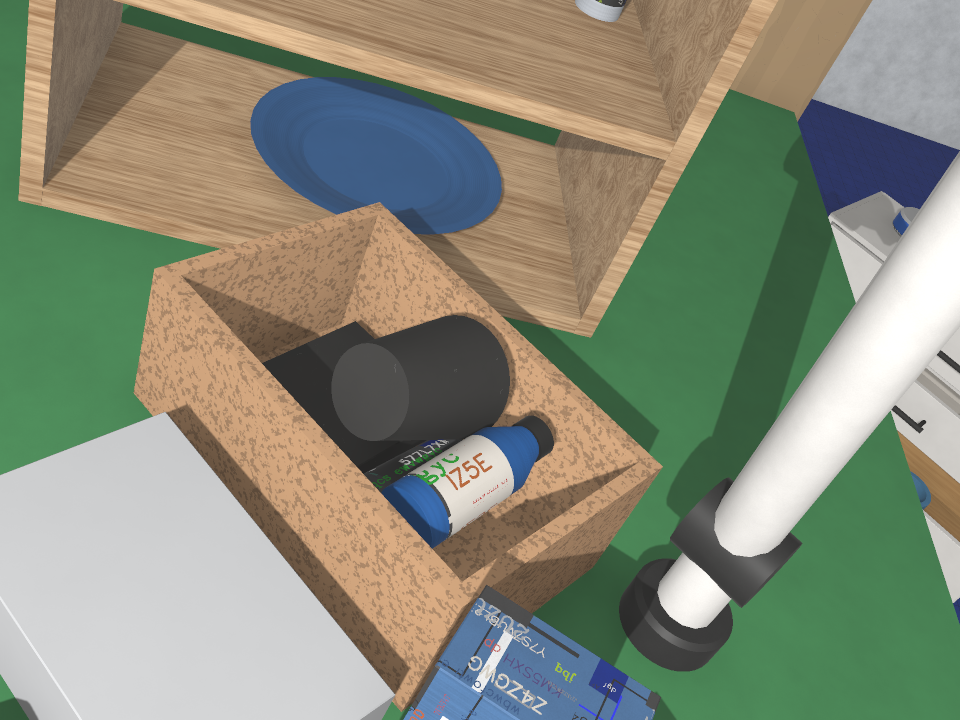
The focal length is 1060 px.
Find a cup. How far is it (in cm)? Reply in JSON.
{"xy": [423, 382], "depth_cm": 65.0}
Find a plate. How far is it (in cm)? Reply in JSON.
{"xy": [376, 153], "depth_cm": 104.9}
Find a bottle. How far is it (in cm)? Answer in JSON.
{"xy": [469, 478], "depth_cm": 66.1}
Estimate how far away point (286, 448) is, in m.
0.647
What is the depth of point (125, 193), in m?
0.887
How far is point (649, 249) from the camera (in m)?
1.132
